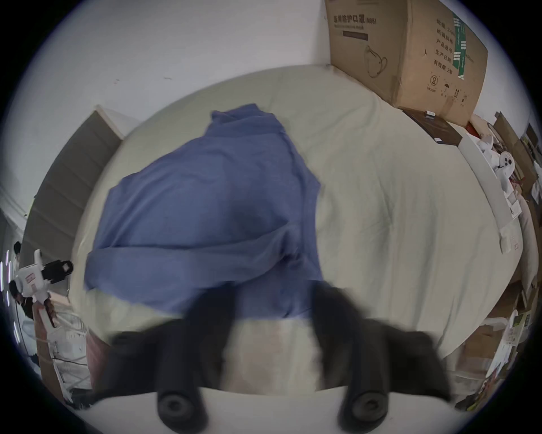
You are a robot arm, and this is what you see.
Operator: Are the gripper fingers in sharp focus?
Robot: No, the gripper fingers look blurry.
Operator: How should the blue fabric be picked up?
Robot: Pinch an edge and lift gently.
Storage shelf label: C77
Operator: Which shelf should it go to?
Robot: It should go to shelf C77.
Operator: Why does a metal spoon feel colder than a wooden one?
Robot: Metal conducts heat away from your hand faster than wood does.
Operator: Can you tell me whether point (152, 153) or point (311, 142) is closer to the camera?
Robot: point (311, 142)
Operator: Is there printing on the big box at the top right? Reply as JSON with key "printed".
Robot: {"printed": true}
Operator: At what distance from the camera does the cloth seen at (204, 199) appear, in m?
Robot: 0.265 meters
